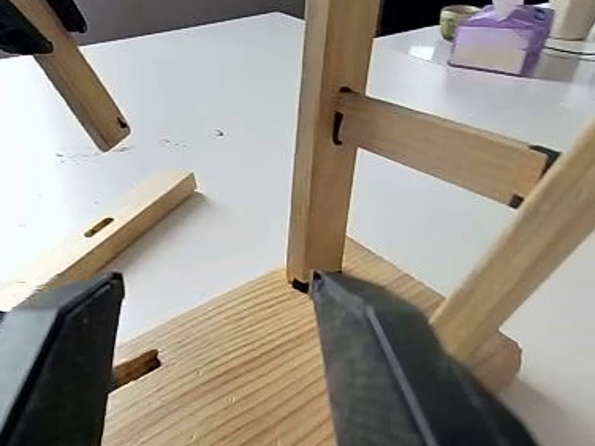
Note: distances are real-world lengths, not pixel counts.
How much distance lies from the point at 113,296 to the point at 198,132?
469mm

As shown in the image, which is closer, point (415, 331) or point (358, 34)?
point (415, 331)

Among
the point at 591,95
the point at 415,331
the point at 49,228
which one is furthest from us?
the point at 591,95

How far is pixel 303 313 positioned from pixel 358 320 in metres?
0.213

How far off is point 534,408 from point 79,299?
26.4 centimetres

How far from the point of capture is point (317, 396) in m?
0.242

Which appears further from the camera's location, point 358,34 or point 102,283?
point 358,34

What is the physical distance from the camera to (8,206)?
1.345 feet

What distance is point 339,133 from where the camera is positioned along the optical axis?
25.8cm

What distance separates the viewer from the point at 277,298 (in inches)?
11.71

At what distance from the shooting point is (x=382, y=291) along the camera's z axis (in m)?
0.089

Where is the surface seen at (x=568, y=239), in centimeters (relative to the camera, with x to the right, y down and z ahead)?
(9.5, 0.7, 18.5)

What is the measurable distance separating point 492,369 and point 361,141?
13.7 centimetres

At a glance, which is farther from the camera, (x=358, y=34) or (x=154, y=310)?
(x=154, y=310)

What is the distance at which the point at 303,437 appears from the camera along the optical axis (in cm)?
22.2

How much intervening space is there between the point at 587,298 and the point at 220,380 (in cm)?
24.8

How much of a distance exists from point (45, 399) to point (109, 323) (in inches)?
1.18

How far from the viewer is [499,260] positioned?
7.94 inches

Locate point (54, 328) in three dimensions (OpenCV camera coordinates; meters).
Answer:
(-0.037, 0.016, 0.068)

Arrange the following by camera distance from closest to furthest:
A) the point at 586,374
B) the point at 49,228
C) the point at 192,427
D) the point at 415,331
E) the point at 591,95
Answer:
1. the point at 415,331
2. the point at 192,427
3. the point at 586,374
4. the point at 49,228
5. the point at 591,95

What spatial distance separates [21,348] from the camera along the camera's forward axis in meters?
0.064

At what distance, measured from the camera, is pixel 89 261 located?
333mm

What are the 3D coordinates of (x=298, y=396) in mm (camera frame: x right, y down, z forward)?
(0, 88, 241)
